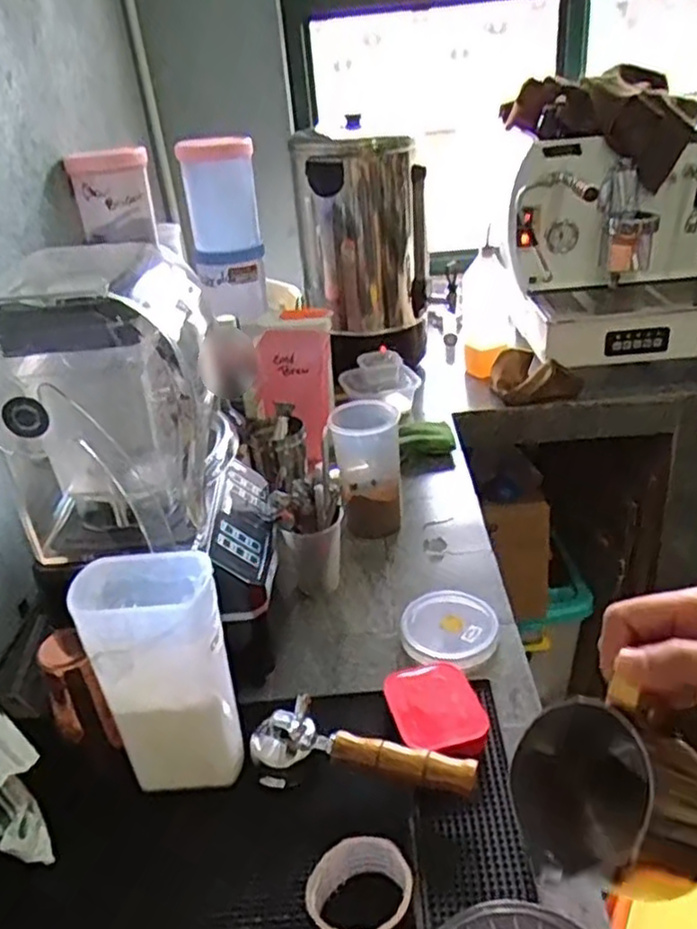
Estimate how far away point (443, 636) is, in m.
0.87
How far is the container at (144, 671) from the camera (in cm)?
68.6
